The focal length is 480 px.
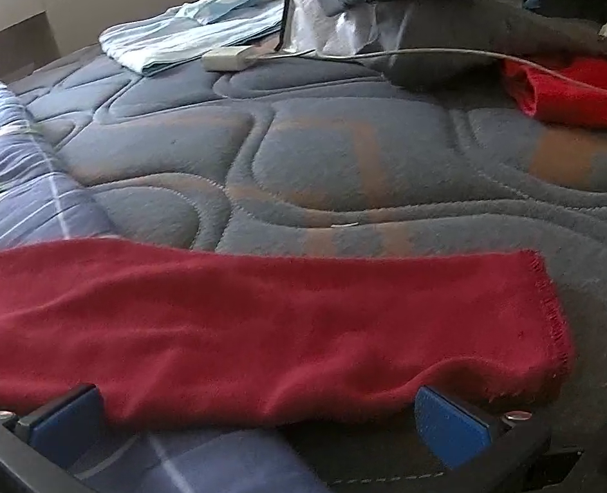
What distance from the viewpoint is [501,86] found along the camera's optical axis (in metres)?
0.402

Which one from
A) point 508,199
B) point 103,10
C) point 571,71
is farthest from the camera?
point 103,10

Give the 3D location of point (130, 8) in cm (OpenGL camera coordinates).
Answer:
(-62.5, 90.3, -156.0)

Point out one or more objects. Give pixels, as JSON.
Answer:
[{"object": "folded light-blue sheet", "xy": [203, 27]}, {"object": "white charger cable", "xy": [447, 50]}]

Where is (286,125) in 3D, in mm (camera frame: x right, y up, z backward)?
(-14, 106, -411)

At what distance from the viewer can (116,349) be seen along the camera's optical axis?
171 millimetres

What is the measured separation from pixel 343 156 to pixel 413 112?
0.090 metres

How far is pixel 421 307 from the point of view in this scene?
194 millimetres

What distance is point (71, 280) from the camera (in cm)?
21.1

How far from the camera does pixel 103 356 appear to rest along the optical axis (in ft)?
0.549

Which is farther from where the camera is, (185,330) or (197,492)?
(185,330)

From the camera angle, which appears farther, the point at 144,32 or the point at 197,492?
the point at 144,32

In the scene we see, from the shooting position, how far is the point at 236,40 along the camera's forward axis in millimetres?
704

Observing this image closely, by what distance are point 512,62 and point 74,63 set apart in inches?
37.71

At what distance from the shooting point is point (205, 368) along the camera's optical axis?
16.4 cm

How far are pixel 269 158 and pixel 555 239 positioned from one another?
0.716 ft

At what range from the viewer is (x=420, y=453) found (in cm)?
14.8

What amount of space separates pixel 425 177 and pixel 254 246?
0.394 feet
